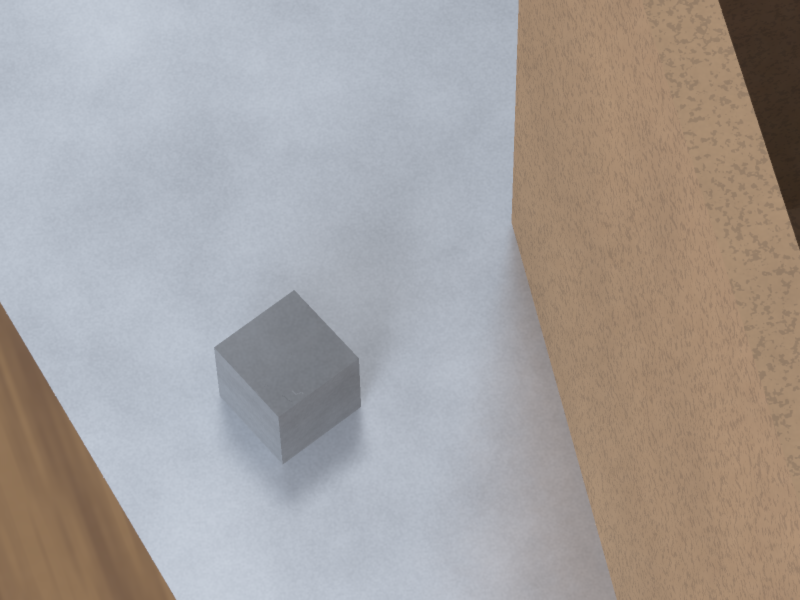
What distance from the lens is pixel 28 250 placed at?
0.873 m

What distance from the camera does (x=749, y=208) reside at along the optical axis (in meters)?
0.620

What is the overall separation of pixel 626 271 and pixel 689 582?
6.5cm

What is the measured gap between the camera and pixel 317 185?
88.2 centimetres

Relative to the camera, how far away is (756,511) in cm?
63.0

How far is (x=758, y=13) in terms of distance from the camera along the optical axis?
79.2 cm

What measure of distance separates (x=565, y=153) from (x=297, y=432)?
0.365 feet

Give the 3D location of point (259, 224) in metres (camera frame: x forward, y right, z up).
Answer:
(0.876, -0.035, 0.019)

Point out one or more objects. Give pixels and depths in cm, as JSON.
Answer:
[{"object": "cube", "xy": [288, 376], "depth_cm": 82.6}]

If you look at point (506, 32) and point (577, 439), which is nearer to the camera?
point (577, 439)

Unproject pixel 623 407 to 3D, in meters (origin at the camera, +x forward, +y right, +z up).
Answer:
(0.757, 0.049, -0.023)

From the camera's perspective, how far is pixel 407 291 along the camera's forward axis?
34.10 inches

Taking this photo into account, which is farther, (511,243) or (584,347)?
(511,243)

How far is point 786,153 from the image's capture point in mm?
849

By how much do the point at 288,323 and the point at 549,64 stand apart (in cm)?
10.7

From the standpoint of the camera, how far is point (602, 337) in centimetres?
76.7

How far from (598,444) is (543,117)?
7.7cm
